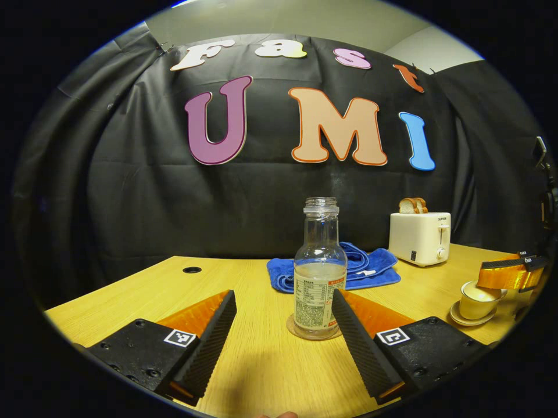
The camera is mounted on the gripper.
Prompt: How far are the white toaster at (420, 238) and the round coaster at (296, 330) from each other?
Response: 41.1 centimetres

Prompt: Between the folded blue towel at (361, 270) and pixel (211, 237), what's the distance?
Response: 43.9 centimetres

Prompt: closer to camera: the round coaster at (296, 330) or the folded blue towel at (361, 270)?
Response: The round coaster

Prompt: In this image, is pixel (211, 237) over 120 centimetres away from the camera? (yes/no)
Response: No

